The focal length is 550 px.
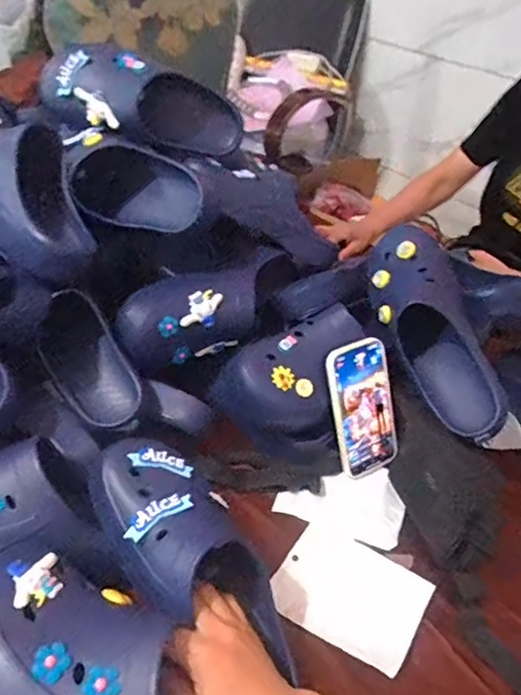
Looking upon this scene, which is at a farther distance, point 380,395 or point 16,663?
point 380,395

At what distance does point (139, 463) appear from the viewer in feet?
1.725

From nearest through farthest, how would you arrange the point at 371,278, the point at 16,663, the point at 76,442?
the point at 16,663
the point at 76,442
the point at 371,278

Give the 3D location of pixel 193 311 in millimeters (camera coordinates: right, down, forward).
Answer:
(-80, -43, 653)

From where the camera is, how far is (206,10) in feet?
3.932

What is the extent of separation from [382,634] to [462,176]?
103.9 cm

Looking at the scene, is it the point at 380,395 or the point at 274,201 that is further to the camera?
the point at 274,201

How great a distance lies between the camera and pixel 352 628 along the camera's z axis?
54.5cm

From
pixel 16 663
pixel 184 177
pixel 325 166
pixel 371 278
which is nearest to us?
pixel 16 663

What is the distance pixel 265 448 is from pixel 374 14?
1981 millimetres

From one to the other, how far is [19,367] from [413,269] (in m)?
0.491

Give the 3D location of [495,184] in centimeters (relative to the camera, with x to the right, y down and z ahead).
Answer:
(48.7, -33.8, 113.4)

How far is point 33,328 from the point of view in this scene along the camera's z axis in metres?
0.592

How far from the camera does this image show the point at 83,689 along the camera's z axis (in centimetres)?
37.7

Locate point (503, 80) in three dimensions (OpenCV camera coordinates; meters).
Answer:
(0.723, -0.796, 1.631)

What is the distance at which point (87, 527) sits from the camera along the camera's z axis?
0.513 m

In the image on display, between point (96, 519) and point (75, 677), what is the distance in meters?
0.156

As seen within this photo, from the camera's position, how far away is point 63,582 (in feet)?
1.471

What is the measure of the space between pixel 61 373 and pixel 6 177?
22.1 cm

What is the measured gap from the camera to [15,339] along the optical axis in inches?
22.97

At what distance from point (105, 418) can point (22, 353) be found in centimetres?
11.3

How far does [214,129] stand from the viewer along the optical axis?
2.375 feet

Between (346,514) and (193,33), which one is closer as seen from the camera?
(346,514)
